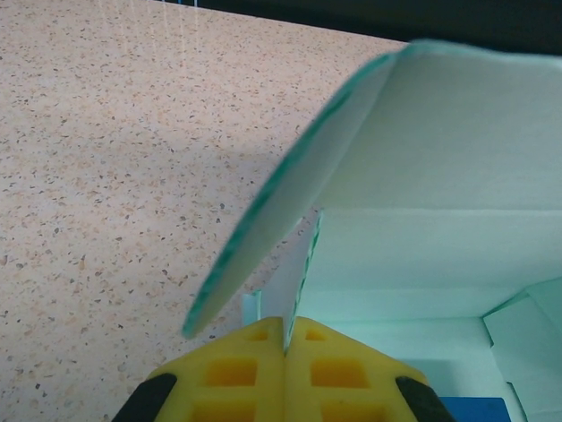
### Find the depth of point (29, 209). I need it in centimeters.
That's 20.9 centimeters.

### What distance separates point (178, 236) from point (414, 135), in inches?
Around 6.9 inches.

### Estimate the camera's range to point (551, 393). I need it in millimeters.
Depth: 163 millimeters.

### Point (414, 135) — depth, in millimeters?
Roughly 67 millimeters from the viewpoint.

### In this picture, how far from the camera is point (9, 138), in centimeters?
It's roughly 23.8 centimeters from the lens.

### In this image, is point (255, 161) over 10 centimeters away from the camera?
Yes.

